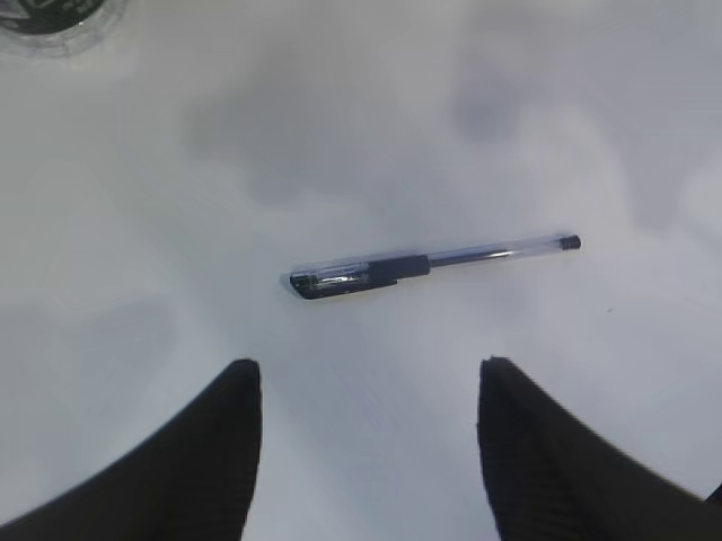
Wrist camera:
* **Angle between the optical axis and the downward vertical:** 11°
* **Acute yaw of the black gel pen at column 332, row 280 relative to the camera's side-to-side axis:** 10°
